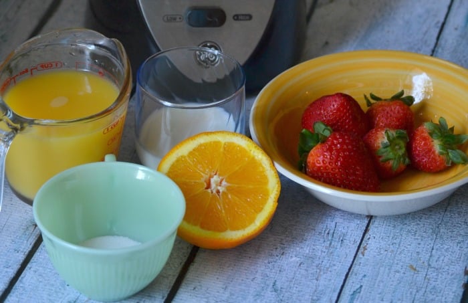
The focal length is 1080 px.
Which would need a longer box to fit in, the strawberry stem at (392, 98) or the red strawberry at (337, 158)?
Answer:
The red strawberry.
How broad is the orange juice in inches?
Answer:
3.6 in.
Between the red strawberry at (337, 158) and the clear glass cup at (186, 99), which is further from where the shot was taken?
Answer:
The clear glass cup.
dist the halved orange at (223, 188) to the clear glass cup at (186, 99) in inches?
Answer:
5.0 in.
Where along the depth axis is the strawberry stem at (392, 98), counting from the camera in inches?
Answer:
29.6 in.
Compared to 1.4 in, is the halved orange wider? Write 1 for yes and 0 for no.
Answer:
1
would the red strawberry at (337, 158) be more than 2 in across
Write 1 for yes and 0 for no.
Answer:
0
